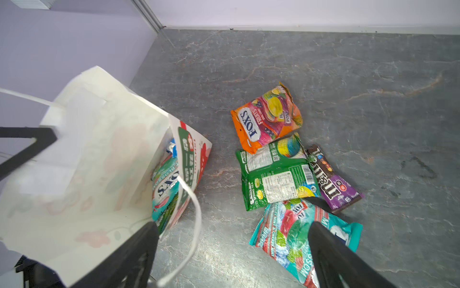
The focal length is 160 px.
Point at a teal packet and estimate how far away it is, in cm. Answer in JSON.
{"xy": [280, 235], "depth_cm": 29.9}
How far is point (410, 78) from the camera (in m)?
0.345
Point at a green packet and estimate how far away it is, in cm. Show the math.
Pixel: (278, 178)
Endpoints: (241, 178), (310, 164)
Apparent span = √((310 − 241)² + (178 − 164)²) = 70 px
Physical span ≈ 14.6 cm
Distance from the camera = focal length × physical span / apparent span = 160 × 14.6 / 70 = 33.4 cm
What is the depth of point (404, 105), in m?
0.333
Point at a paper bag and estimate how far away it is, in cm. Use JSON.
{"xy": [75, 199], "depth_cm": 23.6}
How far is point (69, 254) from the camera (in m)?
0.191
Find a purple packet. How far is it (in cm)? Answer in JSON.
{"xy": [341, 195], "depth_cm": 29.7}
